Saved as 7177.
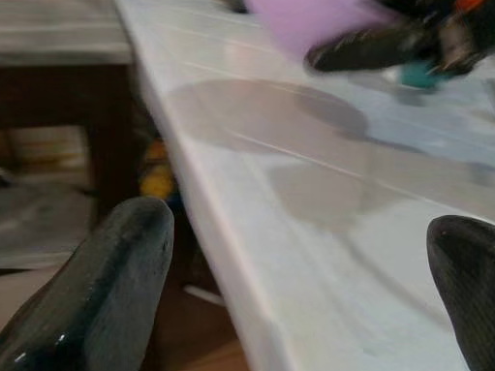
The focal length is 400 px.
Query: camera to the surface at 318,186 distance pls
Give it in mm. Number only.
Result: 229
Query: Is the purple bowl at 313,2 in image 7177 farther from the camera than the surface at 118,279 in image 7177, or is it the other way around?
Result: purple bowl at 313,2 in image 7177
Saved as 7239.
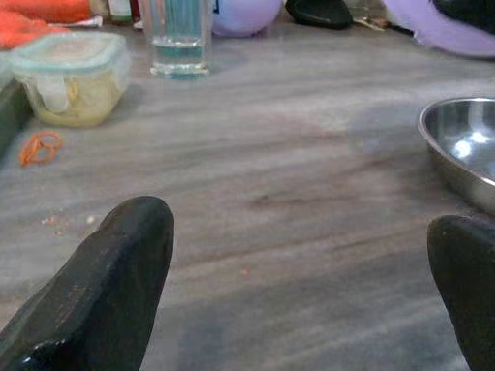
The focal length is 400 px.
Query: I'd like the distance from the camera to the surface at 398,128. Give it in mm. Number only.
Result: 301
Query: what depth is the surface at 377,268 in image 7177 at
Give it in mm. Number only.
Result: 174
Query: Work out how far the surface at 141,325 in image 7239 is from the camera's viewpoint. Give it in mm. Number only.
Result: 80
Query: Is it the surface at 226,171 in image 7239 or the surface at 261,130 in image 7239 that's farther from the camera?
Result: surface at 261,130 in image 7239
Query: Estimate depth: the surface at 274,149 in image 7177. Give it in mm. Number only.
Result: 266
